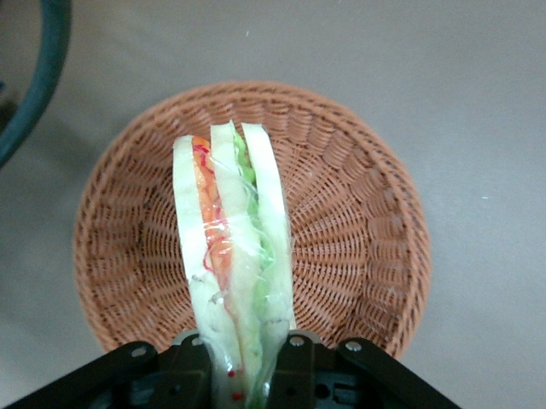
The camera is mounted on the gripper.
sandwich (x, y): column 230, row 247
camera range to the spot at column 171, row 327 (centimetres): 31.9
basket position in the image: column 358, row 213
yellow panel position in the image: yellow panel not found
